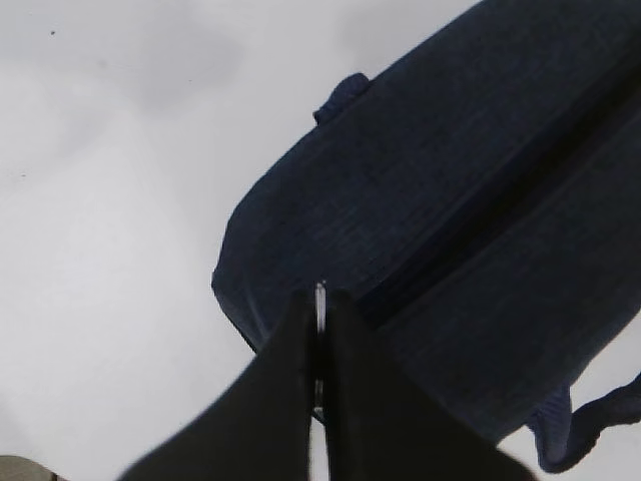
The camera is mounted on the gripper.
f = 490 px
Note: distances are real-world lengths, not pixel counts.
range the spot at pixel (286, 51) to the spot at pixel (148, 70) ... 0.103 m
distance camera to the spot at pixel (164, 69) ... 0.365 m
farthest of the spot at pixel (220, 436) and the spot at pixel (148, 70) ... the spot at pixel (148, 70)
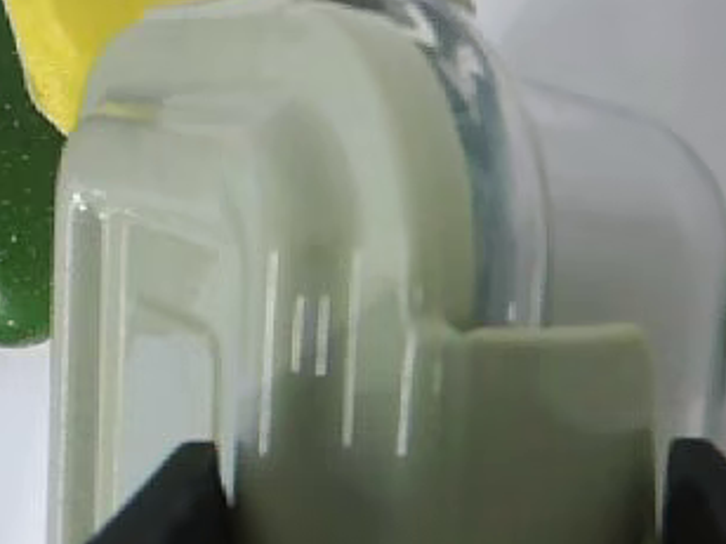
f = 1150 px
range the spot at pixel (258, 491) to the spot at pixel (623, 526) ... 0.035 m
distance camera to the spot at pixel (130, 316) ... 0.153 m
farthest of the spot at pixel (484, 469) and the spot at pixel (74, 191) ... the spot at pixel (74, 191)
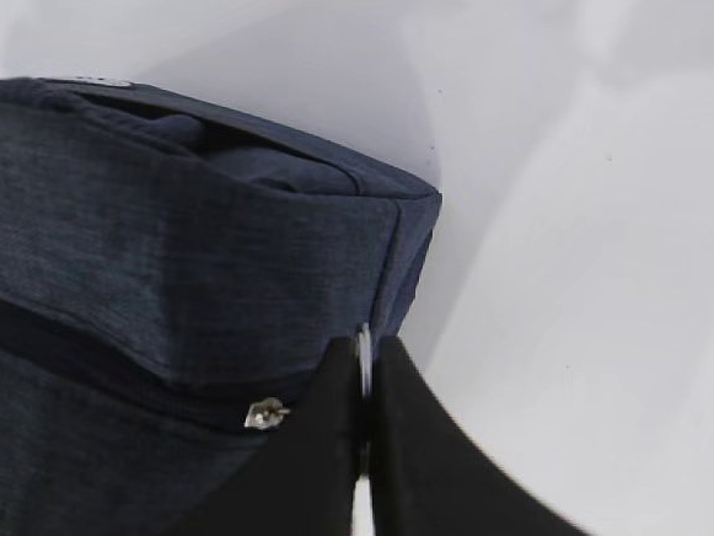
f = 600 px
range the spot at pixel (613, 534) to the spot at pixel (529, 215) ... 0.132 m
distance camera to the spot at pixel (529, 215) ... 0.258 m
farthest of the spot at pixel (361, 509) and the spot at pixel (633, 49) ... the spot at pixel (361, 509)
